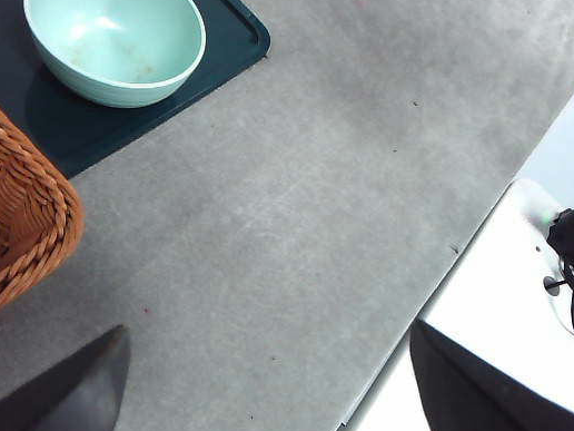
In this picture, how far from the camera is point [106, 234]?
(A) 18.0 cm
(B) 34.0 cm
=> B
